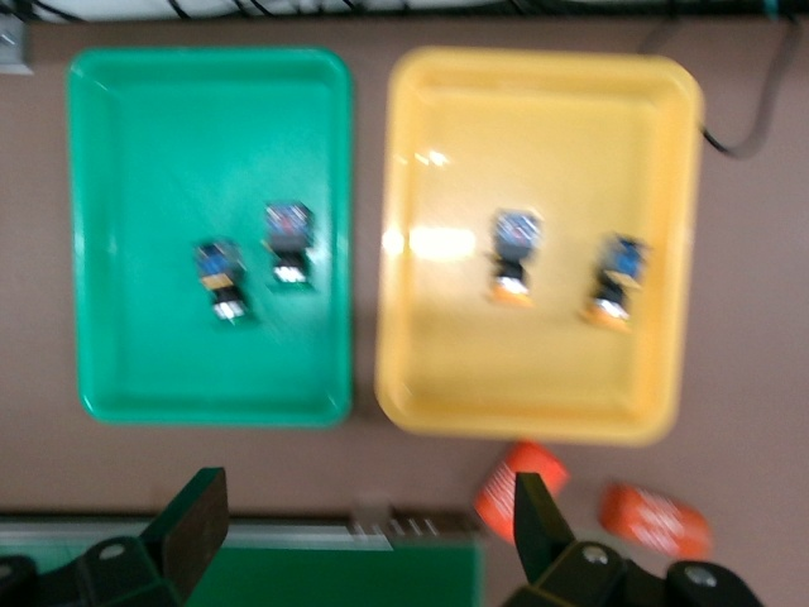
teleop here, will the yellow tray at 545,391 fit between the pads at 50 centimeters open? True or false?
true
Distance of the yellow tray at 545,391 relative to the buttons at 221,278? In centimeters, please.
Somewhere around 31.2 centimeters.
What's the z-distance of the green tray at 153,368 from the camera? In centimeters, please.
About 46.7 centimeters from the camera.
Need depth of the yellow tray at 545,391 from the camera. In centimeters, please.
I'd say 46.1 centimeters.
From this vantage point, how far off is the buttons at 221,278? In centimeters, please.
It's roughly 42.4 centimeters from the lens.
